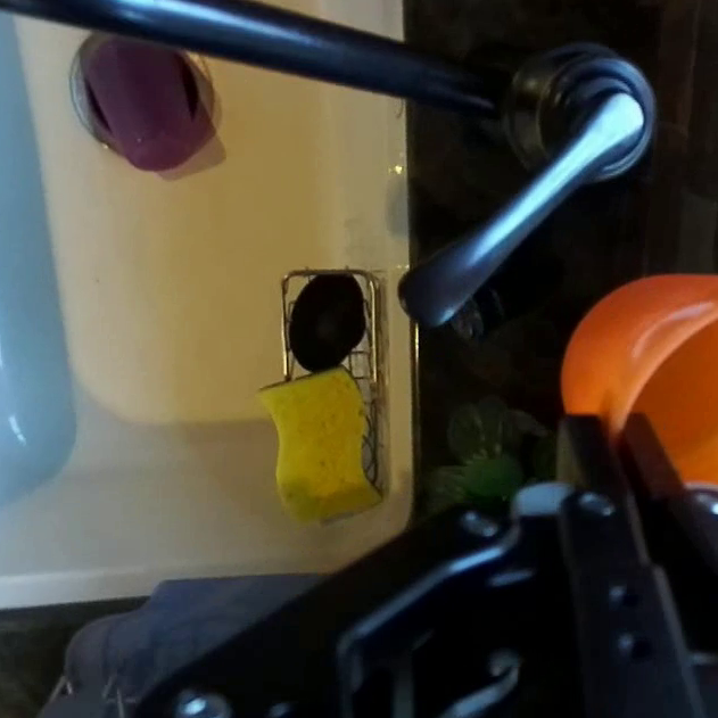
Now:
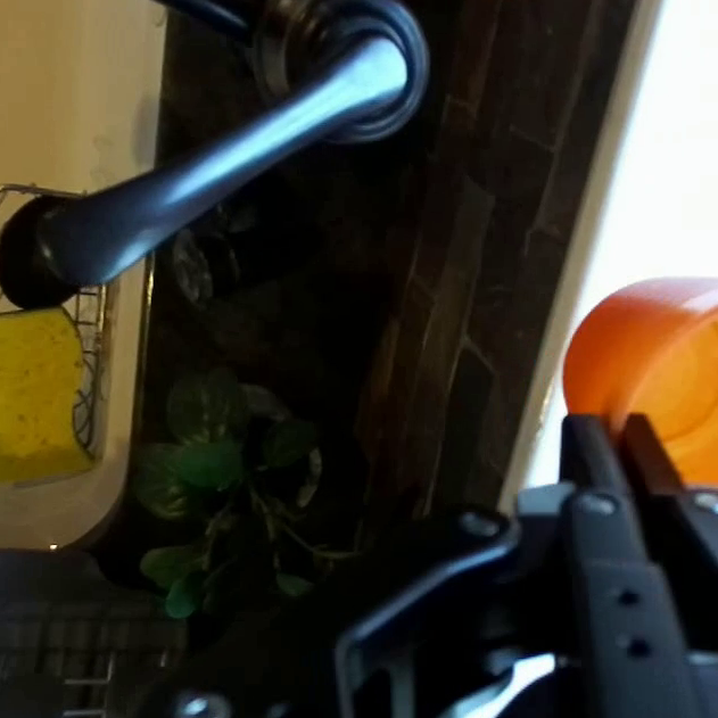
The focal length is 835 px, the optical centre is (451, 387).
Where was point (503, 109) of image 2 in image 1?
[715, 125]
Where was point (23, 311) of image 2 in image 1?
[313, 373]
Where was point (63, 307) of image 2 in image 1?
[343, 366]
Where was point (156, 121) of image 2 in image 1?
[406, 196]
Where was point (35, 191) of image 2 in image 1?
[311, 273]
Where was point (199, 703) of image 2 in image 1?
on the gripper
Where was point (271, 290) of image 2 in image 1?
[517, 323]
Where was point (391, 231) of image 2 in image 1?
[617, 253]
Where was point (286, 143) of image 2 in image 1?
[558, 192]
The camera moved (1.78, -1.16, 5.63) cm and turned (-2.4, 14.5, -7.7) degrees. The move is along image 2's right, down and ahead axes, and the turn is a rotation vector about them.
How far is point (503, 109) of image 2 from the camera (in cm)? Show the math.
Match in image 1: (715, 125)
Lens distortion: small
Corrected for the turn = (715, 125) rotated by (2.4, -14.5, 7.7) degrees = (531, 123)
Disparity in x = 531 - 503 = 28 px
Pixels from centre = 531 - 451 = 80 px
Depth = (focal length * move right - pixels from centre * move ahead) / disparity = (835 * 1.78 - 80 * 5.63) / 28 = (1486.3 - 450.4) / 28 = 1035.9 / 28 = 37.0 cm
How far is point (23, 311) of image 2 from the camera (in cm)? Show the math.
Match in image 1: (313, 373)
Lens distortion: small
Corrected for the turn = (313, 373) rotated by (2.4, -14.5, 7.7) degrees = (87, 301)
Disparity in x = 87 - 23 = 64 px
Pixels from centre = 87 - 451 = -364 px
Depth = (focal length * move right - pixels from centre * move ahead) / disparity = (835 * 1.78 - (-364) * 5.63) / 64 = (1486.3 - (-2049.32)) / 64 = 3535.62 / 64 = 55.2 cm
